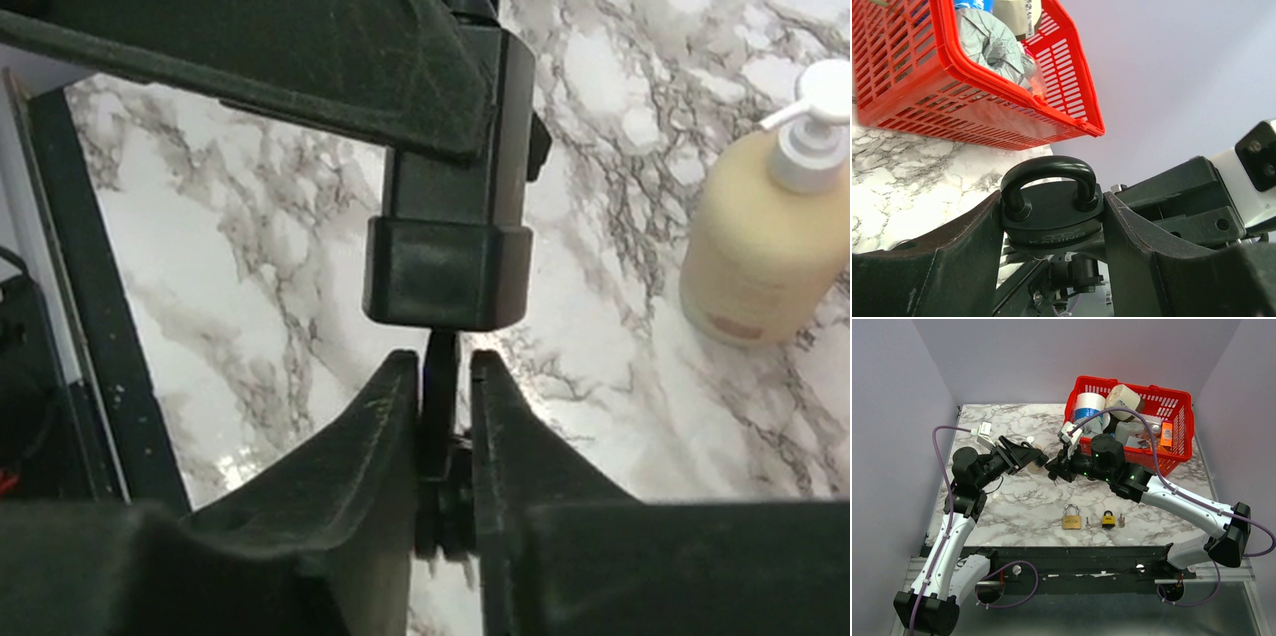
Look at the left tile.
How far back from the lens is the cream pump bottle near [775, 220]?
Roughly 0.346 m

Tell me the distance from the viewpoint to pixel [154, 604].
Roughly 0.035 m

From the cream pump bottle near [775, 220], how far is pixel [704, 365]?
Roughly 0.125 m

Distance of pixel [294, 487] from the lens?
Roughly 0.088 m

